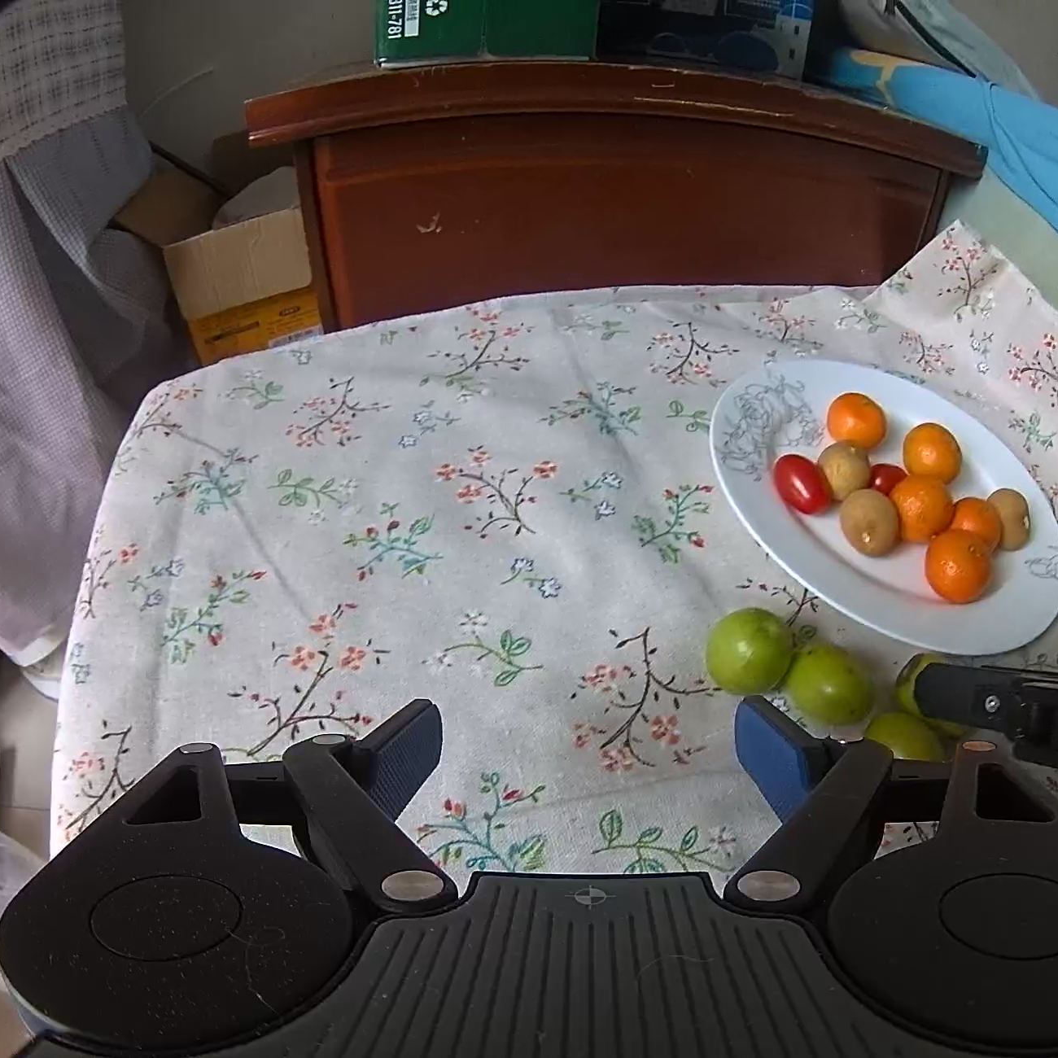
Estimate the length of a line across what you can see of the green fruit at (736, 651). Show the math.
Actual size ≈ 3.0 cm
Edges: (706, 651), (792, 651)
Size in pixels = 792 - 706 = 86 px
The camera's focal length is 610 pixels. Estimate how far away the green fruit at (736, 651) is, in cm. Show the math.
Depth = focal length * actual size / size in pixels = 610 * 3.0 / 86 = 21.3 cm
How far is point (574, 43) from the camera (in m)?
0.229
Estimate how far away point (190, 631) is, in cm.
20.6
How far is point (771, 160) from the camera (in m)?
0.316
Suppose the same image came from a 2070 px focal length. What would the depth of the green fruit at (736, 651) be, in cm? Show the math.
Depth = focal length * actual size / size in pixels = 2070 * 3.0 / 86 = 72.2 cm
